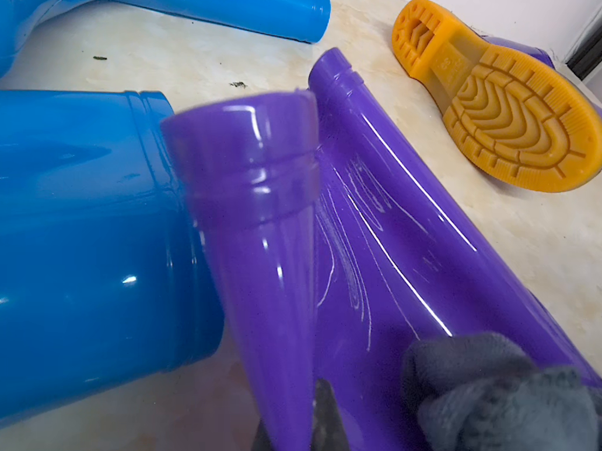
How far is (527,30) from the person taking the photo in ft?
2.22

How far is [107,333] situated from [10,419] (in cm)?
3.6

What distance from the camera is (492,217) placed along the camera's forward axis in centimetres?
30.4

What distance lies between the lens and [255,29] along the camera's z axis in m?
0.32

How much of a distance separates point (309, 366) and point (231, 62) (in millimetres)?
259

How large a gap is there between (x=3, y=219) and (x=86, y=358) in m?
0.05

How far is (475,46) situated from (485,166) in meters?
0.10

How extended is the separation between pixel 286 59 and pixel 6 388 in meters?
0.28

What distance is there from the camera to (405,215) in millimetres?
158

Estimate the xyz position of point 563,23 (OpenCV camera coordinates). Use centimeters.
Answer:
(46.1, -33.5, 67.6)

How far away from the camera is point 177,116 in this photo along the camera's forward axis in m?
0.06

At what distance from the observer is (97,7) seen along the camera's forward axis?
25.8 centimetres

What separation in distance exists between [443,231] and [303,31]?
0.25 metres

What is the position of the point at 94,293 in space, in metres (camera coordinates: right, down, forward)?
(-0.063, 0.019, 0.120)

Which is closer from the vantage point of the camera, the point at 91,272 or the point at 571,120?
the point at 91,272

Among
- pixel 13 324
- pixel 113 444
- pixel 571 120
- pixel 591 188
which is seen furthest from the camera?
pixel 591 188

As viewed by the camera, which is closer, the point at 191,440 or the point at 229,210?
the point at 229,210

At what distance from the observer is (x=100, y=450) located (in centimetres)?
13.4

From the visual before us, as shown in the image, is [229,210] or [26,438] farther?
[26,438]

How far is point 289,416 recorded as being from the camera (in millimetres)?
72

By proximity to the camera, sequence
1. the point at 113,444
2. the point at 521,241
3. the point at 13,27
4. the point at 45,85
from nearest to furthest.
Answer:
the point at 113,444 < the point at 13,27 < the point at 45,85 < the point at 521,241

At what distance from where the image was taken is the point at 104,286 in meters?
0.12

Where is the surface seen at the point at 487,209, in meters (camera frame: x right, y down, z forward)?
(0.144, -0.013, 0.308)
